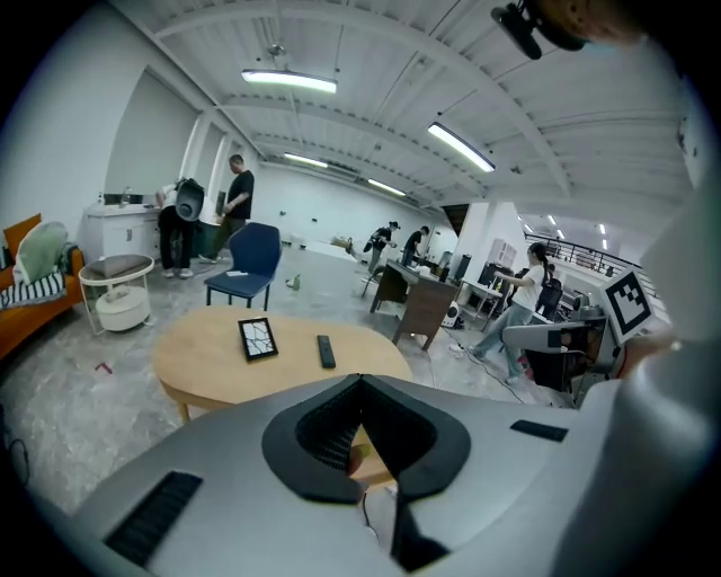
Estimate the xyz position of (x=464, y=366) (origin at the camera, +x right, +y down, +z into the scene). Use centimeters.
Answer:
(113.2, 83.9, 157.9)

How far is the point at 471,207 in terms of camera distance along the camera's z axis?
3735 millimetres

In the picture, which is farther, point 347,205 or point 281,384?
point 347,205

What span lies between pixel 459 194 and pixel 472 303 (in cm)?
295.8

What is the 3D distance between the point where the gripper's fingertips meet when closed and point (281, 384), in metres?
0.47

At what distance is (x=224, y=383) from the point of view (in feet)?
1.20

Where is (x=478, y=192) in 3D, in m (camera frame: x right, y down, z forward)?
(2.631, -2.185, 3.029)

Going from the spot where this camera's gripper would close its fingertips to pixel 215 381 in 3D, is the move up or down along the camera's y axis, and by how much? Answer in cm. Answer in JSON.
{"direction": "down", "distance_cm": 20.6}

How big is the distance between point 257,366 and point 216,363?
132mm

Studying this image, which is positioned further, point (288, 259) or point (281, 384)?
point (288, 259)

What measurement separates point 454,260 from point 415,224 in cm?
225.6

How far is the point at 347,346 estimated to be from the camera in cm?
72.1

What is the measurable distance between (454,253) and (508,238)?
201.9cm

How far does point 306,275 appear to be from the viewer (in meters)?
2.30

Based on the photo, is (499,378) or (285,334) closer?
(285,334)

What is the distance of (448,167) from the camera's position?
274.2 cm

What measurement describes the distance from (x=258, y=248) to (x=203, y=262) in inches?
76.81

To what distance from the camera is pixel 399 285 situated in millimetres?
2148

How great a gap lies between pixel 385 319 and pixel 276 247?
5.200 ft

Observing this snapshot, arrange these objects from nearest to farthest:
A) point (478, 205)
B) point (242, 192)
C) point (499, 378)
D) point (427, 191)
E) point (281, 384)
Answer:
point (281, 384), point (499, 378), point (242, 192), point (478, 205), point (427, 191)

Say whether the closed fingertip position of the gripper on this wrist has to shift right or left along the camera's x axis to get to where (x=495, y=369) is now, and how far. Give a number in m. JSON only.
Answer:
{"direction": "right", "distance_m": 1.639}

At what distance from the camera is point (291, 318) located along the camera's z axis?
0.80 meters

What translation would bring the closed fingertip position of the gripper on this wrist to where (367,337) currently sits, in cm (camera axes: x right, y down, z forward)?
(3.0, 19.0, 73.0)

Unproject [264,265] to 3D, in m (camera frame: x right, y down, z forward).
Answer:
(-0.757, -0.192, 1.224)

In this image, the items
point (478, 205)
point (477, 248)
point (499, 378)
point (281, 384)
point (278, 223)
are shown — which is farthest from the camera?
point (278, 223)

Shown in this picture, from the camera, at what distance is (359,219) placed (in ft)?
18.03

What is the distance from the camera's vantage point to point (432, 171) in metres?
3.41
